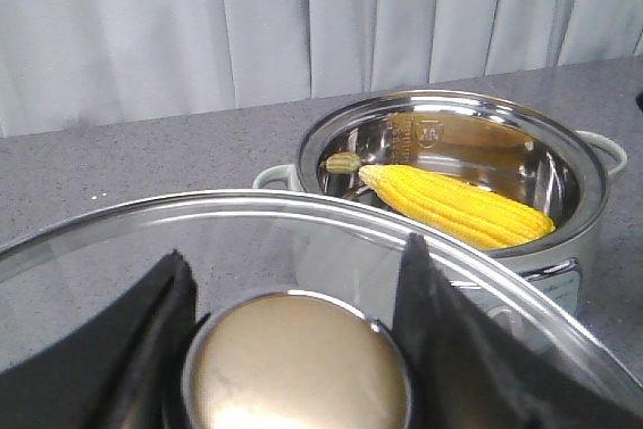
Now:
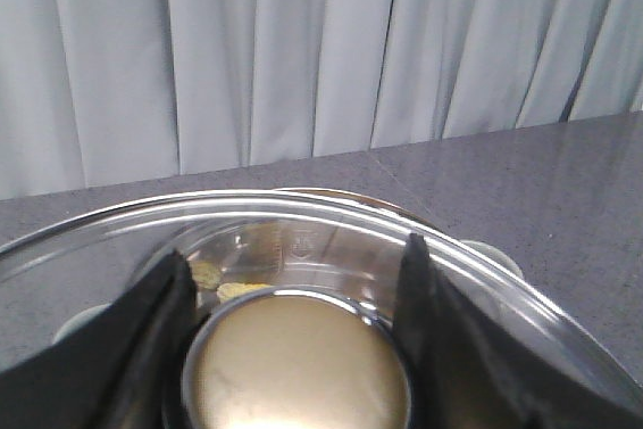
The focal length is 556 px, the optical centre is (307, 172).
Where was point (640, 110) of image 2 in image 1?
out of view
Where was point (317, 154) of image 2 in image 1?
[433, 80]
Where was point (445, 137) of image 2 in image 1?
[560, 64]
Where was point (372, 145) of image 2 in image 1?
[486, 71]
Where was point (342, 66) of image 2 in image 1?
out of view
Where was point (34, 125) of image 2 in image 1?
[198, 54]
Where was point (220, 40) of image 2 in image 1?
out of view
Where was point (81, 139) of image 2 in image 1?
[233, 66]
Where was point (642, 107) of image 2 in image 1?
out of view
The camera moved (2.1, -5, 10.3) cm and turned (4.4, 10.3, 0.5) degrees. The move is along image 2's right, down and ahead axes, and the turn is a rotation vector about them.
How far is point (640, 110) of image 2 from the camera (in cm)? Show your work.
Same point in image 1: out of view, so can't triangulate
Depth ≈ 102.0 cm
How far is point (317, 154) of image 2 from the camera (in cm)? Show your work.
Same point in image 1: (433, 80)
Lens distortion: small
With the camera's turn undone = (433, 80) rotated by (-4.4, -10.3, -0.5) degrees = (330, 125)
Disparity in y = 125 − 154 = -29 px
Pixels from centre = 125 − 172 = -47 px
Depth = (focal length × move down − pixels from centre × move ahead) / disparity = (556 × (-5) − (-47) × 10.3) / (-29) = (-2780 − (-484.1)) / (-29) = -2295.9 / (-29) = 79.2 cm
